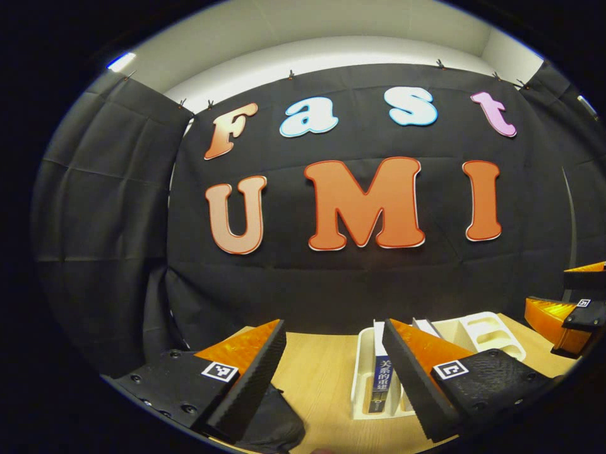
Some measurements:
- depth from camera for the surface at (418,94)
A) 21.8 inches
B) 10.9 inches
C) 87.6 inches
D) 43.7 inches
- A)
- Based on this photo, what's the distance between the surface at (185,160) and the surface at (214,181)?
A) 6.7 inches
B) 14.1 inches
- B)
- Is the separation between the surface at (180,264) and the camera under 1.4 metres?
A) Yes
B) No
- A)
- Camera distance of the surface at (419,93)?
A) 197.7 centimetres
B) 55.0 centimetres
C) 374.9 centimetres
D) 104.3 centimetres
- B)
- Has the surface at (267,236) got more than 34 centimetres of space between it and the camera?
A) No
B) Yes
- B)
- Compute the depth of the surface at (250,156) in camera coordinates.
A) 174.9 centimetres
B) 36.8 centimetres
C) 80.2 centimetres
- C)
